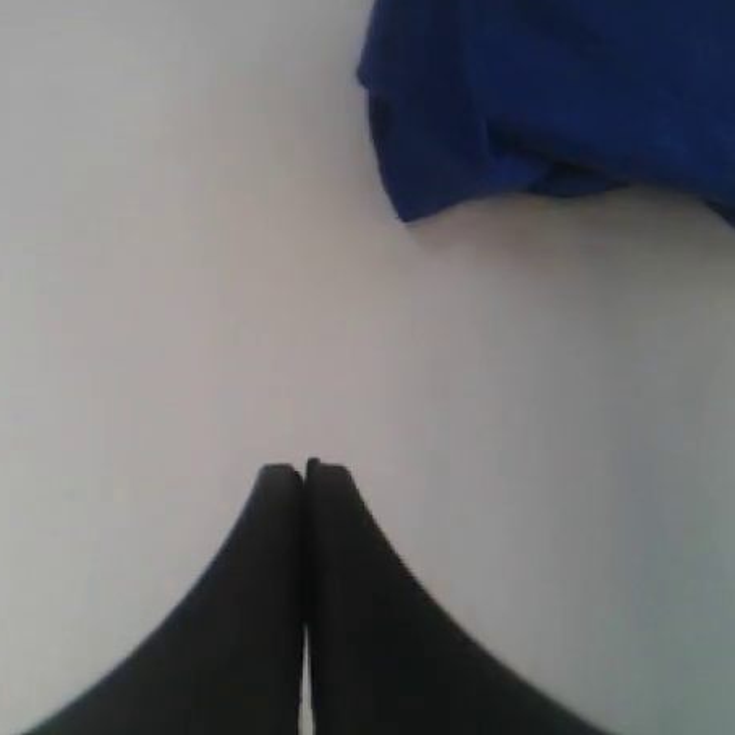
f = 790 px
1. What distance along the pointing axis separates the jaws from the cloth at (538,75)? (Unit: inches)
The cloth at (538,75): 8.0 in.
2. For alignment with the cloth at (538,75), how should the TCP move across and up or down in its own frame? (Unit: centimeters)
It's 8.8 cm right and 5.0 cm up in the gripper's frame.
